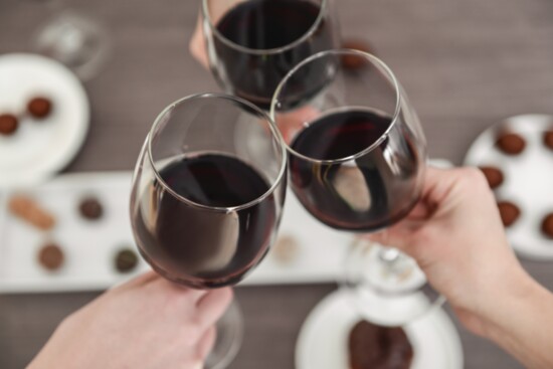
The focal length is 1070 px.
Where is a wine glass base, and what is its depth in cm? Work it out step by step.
Position in the image: (386, 285)
Edge pixels: (347, 258), (426, 312)
Size in the image = √((426 − 347)² + (312 − 258)²) = 96 px
Physical size ≈ 6.1 cm
Distance from the camera = focal length × physical size ÷ size in the image = 1070 × 6.1 ÷ 96 = 68.0 cm
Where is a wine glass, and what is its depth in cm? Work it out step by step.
Position in the image: (359, 171)
Edge pixels: (327, 50), (399, 324)
Size in the image = √((399 − 327)² + (324 − 50)²) = 283 px
Physical size ≈ 14.1 cm
Distance from the camera = focal length × physical size ÷ size in the image = 1070 × 14.1 ÷ 283 = 53.3 cm
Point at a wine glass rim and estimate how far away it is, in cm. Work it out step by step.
Position in the image: (239, 102)
Edge pixels: (149, 131), (285, 170)
Size in the image = √((285 − 149)² + (170 − 131)²) = 141 px
Physical size ≈ 6.6 cm
Distance from the camera = focal length × physical size ÷ size in the image = 1070 × 6.6 ÷ 141 = 50.1 cm
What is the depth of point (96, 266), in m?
0.683
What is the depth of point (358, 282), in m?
0.680
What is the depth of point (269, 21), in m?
0.576
